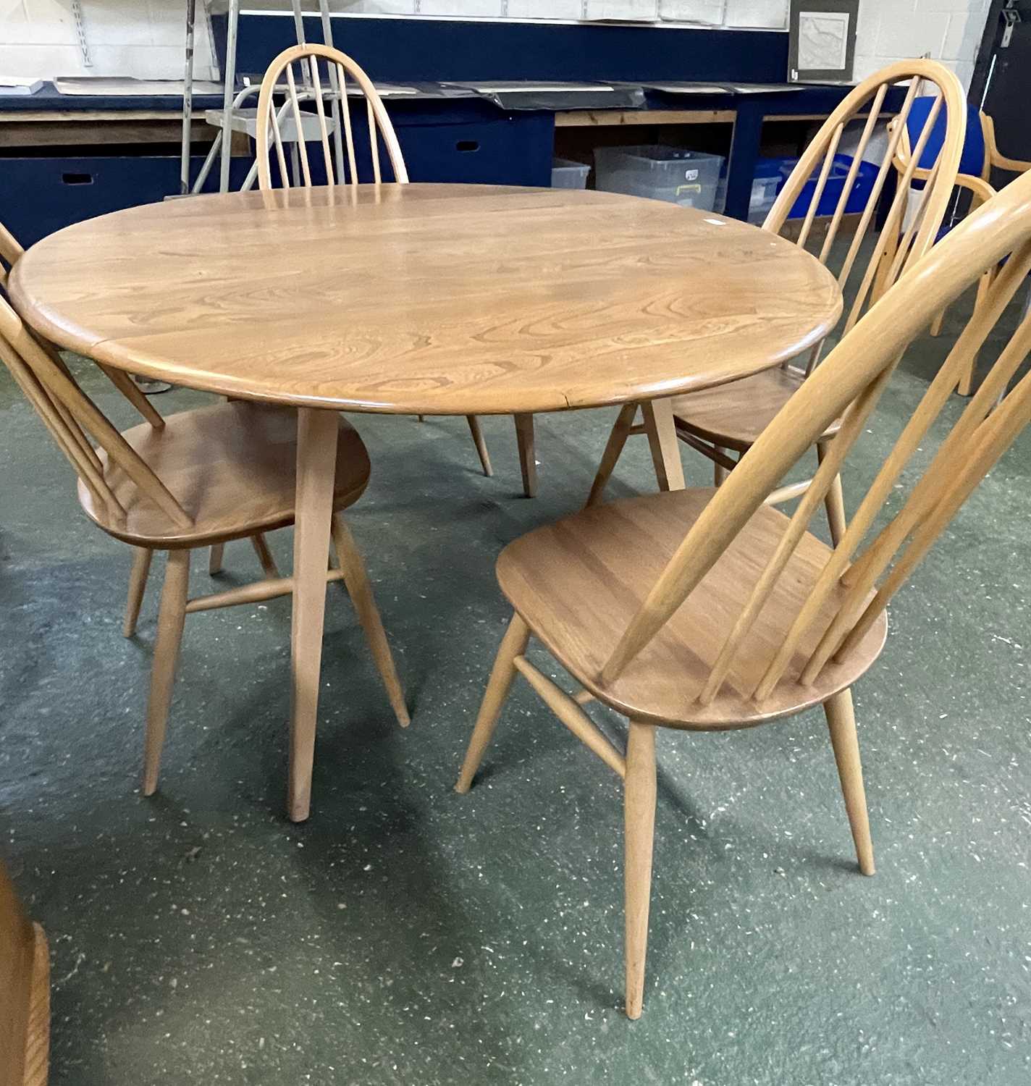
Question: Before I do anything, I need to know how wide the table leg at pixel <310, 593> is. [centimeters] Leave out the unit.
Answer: 4

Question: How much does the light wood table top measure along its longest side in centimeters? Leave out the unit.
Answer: 109

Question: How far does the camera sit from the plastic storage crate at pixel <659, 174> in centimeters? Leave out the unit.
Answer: 367

